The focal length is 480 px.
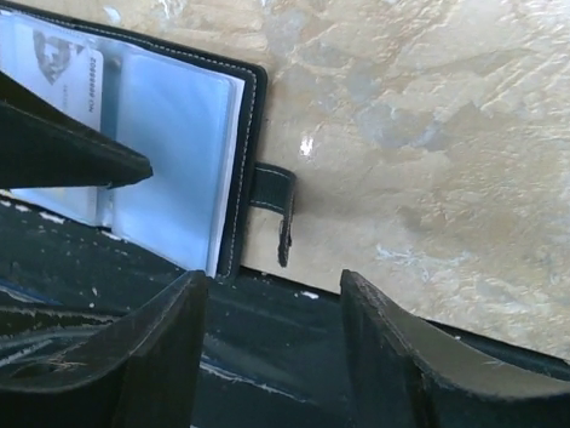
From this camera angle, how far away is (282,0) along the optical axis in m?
0.18

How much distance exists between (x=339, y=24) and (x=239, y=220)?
0.09 meters

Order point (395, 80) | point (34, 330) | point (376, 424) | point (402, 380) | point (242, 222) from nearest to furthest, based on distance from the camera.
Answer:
point (402, 380) → point (376, 424) → point (34, 330) → point (395, 80) → point (242, 222)

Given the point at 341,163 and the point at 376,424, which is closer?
the point at 376,424

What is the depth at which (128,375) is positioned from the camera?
7.3 centimetres

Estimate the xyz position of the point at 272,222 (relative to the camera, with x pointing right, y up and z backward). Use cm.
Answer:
(-0.6, -0.4, -21.9)

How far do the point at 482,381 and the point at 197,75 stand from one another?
164mm

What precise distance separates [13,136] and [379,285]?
156 millimetres

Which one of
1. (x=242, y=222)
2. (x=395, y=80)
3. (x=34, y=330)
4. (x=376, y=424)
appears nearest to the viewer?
(x=376, y=424)

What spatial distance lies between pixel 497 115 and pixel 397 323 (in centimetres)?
10.5

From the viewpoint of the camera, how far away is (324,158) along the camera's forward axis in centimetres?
19.9

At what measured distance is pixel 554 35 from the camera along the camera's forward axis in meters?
0.16

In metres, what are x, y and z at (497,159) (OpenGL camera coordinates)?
(0.078, 0.020, -0.175)

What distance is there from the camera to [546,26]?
156mm

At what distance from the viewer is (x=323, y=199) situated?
20.6 cm

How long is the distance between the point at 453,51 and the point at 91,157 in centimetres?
13.8

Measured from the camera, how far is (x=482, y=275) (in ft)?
0.63

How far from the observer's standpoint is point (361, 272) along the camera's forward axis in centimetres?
21.2

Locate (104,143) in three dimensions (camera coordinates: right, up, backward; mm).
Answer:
(-69, 27, -181)

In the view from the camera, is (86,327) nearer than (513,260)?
Yes

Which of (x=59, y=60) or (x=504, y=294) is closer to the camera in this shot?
(x=504, y=294)

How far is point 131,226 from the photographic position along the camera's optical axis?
0.24 meters

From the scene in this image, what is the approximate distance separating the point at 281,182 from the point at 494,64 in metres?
0.09
